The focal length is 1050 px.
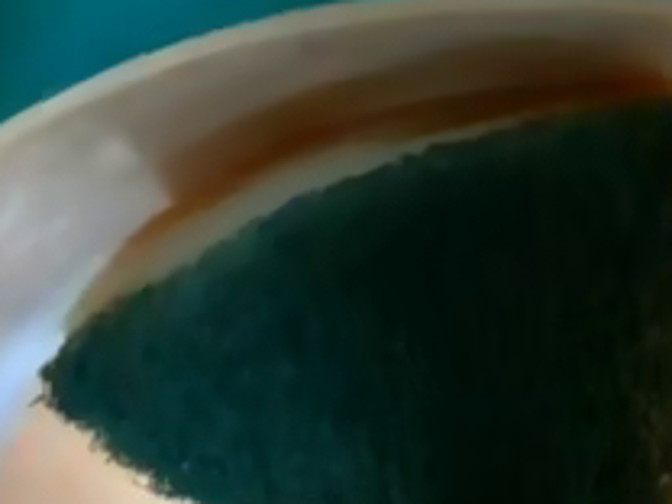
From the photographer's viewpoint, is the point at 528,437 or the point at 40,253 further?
the point at 40,253

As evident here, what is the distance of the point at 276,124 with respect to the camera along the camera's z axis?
106 millimetres

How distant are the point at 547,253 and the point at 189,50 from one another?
4.4 centimetres

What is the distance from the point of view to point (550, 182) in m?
0.08

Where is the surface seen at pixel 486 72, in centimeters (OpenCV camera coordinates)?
(1.4, -1.6, 9.5)

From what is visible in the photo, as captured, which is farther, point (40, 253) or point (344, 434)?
point (40, 253)

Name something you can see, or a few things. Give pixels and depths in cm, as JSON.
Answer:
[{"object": "sponge", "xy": [447, 344], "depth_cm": 8.4}]

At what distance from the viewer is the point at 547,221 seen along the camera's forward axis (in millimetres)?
82

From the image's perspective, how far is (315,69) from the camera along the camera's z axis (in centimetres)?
10.2

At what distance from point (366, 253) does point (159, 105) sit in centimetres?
3.3

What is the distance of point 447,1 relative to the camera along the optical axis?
95 mm

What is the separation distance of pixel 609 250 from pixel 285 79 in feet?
0.12

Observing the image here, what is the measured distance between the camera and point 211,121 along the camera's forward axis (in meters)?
0.11

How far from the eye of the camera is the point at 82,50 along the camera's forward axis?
114 millimetres

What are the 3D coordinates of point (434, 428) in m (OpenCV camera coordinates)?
(0.008, 0.014, 0.084)

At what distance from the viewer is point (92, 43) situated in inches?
4.46
